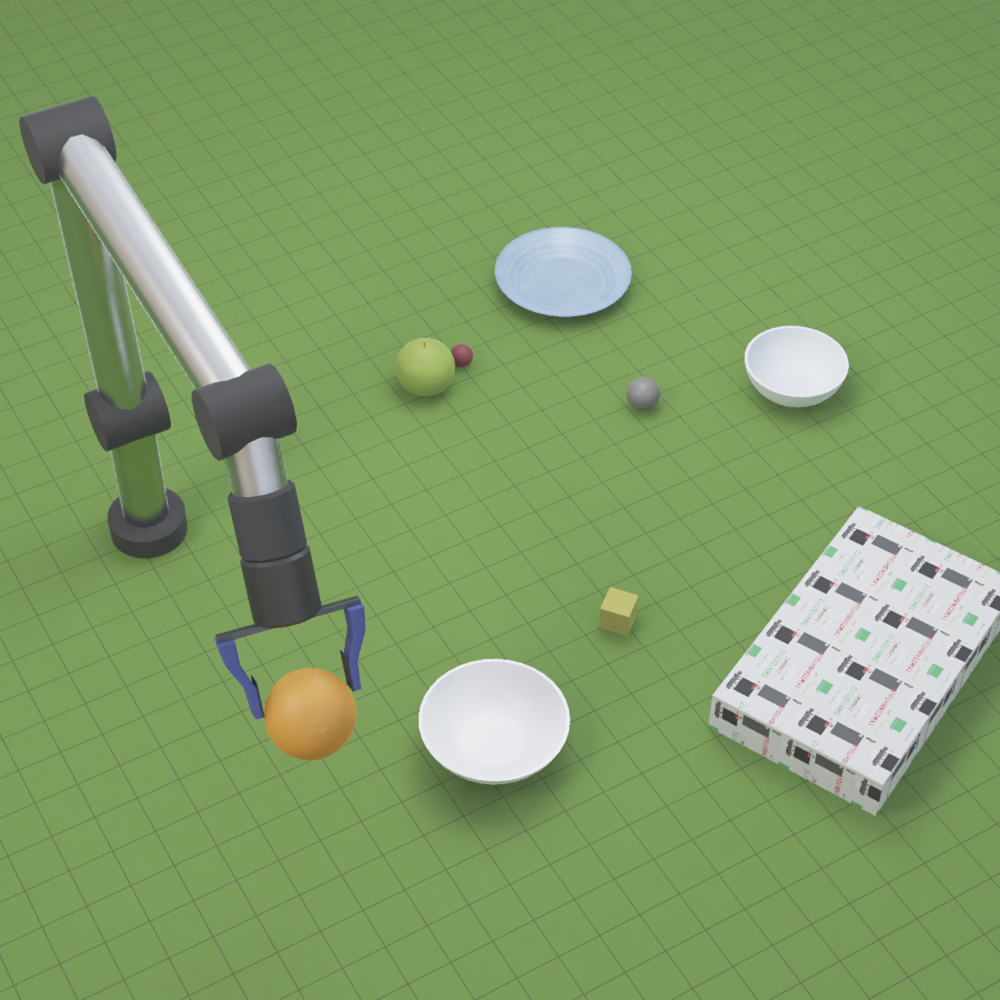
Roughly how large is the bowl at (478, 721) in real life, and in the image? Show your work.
Physical size ≈ 15.3 cm
Endpoints: (419, 721), (569, 721)
Size in pixels = 569 - 419 = 150 px
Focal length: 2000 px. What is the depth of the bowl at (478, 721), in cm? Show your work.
Depth = focal length * physical size / size in pixels = 2000 * 15.3 / 150 = 204.0 cm
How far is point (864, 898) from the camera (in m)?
1.934
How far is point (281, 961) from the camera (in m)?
1.884
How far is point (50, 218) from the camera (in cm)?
262.8
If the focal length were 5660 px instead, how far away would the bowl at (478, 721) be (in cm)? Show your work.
Depth = focal length * physical size / size in pixels = 5660 * 15.3 / 150 = 577.3 cm
